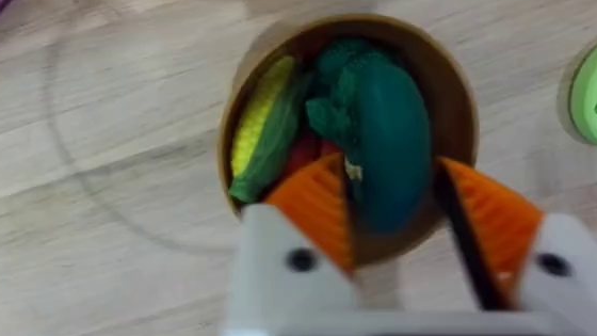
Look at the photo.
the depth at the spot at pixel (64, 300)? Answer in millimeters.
Looks like 322mm.
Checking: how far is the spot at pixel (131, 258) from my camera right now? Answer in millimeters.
Approximately 319mm.
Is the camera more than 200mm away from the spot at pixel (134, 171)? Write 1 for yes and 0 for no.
1
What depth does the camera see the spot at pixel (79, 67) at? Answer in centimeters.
The depth is 29.2cm.
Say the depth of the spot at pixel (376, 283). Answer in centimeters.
33.5cm.
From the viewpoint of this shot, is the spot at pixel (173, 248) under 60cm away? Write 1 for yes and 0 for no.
1
